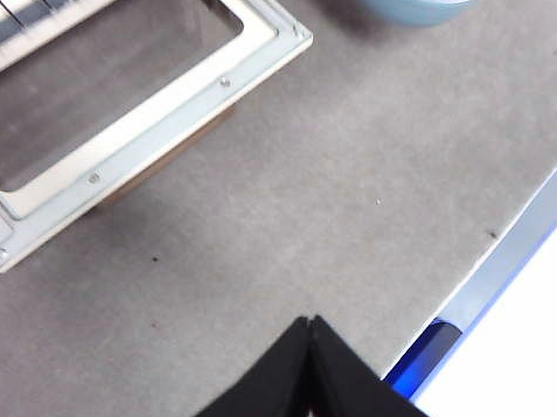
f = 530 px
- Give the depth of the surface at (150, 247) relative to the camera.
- 0.411 m.
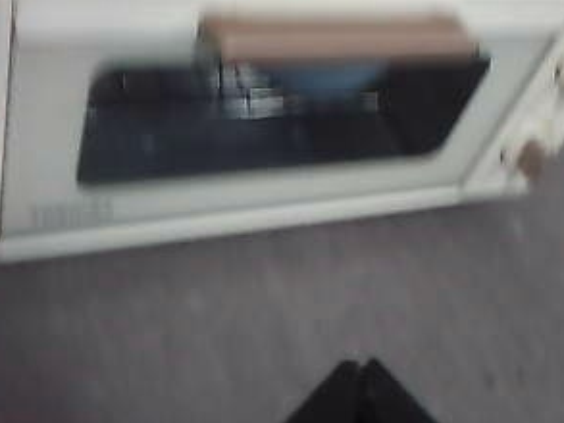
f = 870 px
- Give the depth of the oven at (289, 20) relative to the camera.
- 0.390 m.
